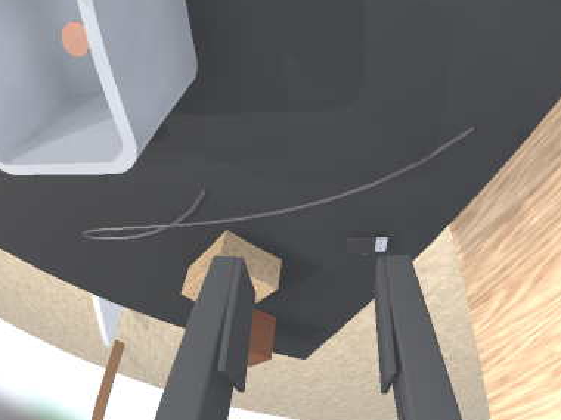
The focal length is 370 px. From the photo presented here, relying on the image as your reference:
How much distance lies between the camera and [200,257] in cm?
33.0

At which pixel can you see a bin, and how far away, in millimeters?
(27, 55), 181 millimeters

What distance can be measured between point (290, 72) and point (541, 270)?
1.816ft

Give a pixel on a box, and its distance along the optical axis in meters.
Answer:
(238,246), 0.296 meters

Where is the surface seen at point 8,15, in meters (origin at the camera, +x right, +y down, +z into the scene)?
(-0.168, -0.105, 0.157)

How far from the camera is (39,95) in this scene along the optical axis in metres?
0.20

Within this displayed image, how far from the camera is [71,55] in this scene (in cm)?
20.0

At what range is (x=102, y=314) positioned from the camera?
1772 mm

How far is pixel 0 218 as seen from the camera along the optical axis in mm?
359

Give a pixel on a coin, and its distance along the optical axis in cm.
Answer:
(76, 39), 18.9 cm

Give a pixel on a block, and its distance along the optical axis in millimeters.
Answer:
(262, 338), 371 millimeters

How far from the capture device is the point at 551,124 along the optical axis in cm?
55.1

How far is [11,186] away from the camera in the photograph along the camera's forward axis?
312 millimetres

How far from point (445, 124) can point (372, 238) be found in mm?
106

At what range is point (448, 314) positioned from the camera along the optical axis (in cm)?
199.6

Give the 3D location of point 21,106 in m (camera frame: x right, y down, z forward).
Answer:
(-0.162, -0.056, 0.184)

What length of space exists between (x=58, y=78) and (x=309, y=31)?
174 mm
